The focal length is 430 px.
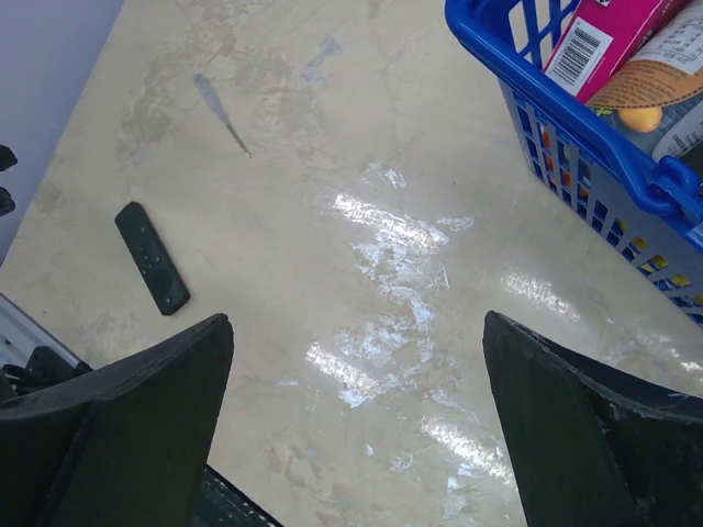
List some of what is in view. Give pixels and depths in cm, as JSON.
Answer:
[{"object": "pink box", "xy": [605, 34], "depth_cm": 23.7}, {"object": "remote control", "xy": [152, 258], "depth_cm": 49.5}]

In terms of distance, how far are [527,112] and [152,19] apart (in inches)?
21.89

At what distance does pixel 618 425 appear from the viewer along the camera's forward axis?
0.07 m

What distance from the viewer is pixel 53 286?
0.56 metres

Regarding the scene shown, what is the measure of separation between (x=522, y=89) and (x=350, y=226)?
0.841 feet

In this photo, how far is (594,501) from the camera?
77mm

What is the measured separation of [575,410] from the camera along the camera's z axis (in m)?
0.08

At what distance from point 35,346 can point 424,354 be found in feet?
1.67

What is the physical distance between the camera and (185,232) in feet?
1.63

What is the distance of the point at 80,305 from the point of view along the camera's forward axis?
0.54 m

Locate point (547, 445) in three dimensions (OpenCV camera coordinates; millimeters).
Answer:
(42, 39, 96)

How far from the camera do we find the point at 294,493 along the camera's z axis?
40.6 centimetres

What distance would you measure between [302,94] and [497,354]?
41.4cm

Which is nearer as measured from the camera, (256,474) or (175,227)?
(256,474)

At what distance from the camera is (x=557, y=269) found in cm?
35.5

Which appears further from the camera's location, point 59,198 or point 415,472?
point 59,198

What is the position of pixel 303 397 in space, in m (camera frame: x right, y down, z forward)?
(-0.055, 0.123, 0.417)

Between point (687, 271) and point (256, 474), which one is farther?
point (256, 474)
